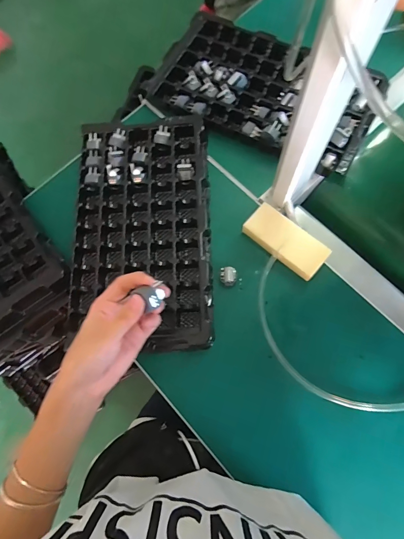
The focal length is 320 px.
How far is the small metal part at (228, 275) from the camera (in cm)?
46.2
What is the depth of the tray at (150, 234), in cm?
47.6
